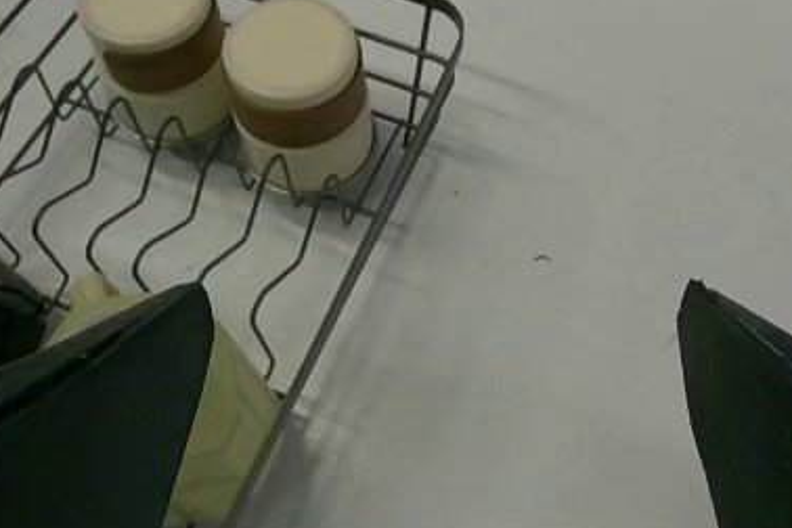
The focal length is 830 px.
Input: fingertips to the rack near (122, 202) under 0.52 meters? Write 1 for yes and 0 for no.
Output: 1
